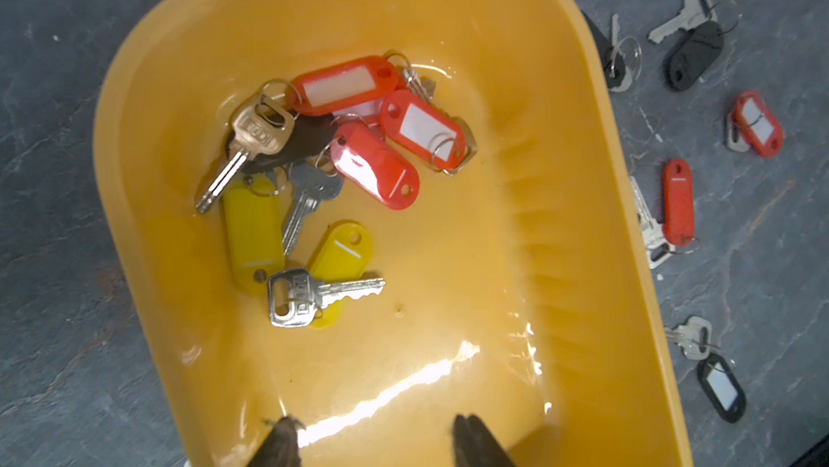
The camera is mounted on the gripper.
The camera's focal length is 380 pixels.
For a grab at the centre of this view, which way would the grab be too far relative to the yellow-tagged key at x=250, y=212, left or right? right
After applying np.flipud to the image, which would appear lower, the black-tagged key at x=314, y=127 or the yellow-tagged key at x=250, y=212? the black-tagged key
